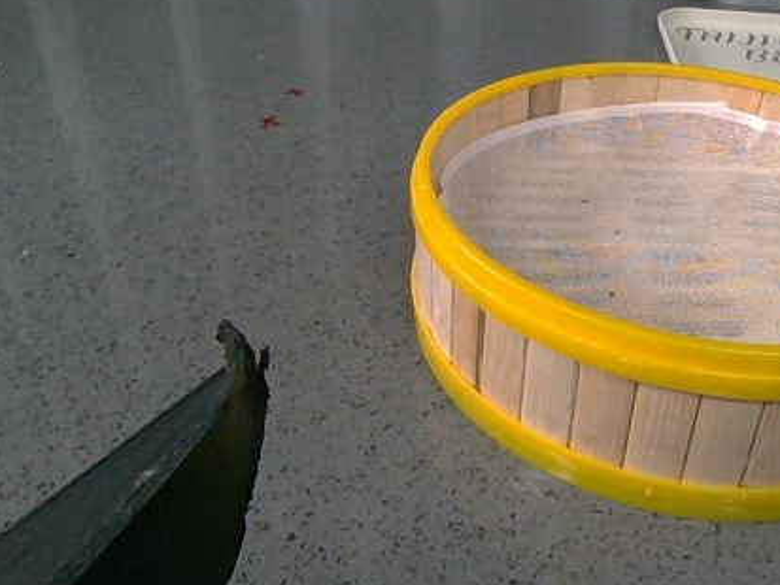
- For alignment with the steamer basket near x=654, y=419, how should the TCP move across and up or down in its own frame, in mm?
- 34 millimeters right, 88 millimeters down
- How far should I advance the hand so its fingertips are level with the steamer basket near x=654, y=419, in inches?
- 3.2 inches
